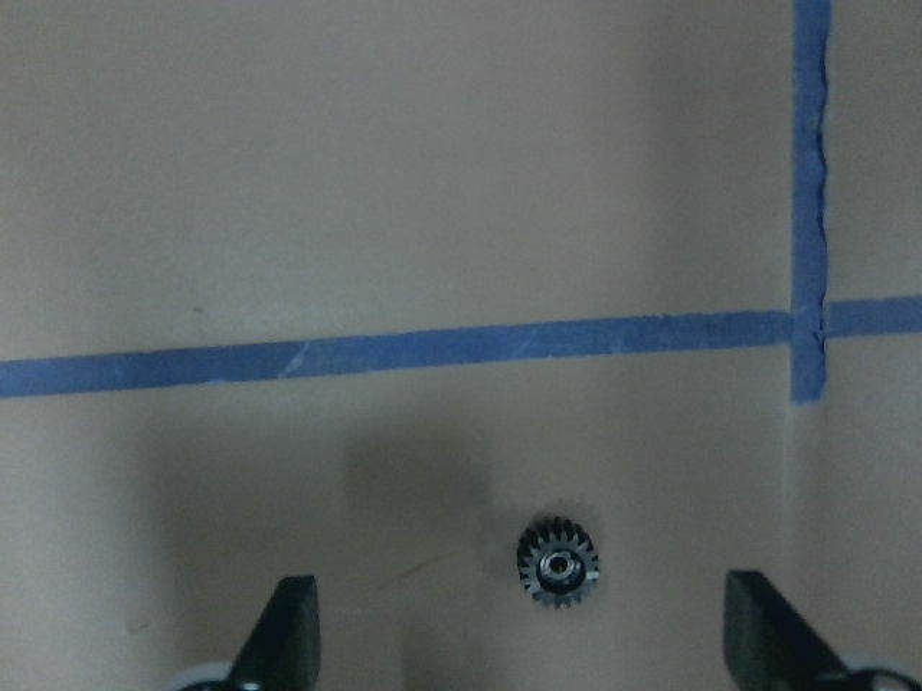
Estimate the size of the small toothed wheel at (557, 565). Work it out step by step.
Physical size: about 2.4 cm
Edges: (540, 521), (572, 602)
Size in pixels = sqrt((572 - 540)^2 + (602 - 521)^2) = 87 px
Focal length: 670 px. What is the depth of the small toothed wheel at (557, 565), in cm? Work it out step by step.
Depth = focal length * physical size / size in pixels = 670 * 2.4 / 87 = 18.5 cm
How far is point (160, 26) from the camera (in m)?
0.168
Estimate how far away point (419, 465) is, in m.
0.185
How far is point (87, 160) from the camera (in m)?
0.172
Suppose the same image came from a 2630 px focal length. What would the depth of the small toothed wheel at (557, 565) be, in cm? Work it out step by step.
Depth = focal length * physical size / size in pixels = 2630 * 2.4 / 87 = 72.6 cm
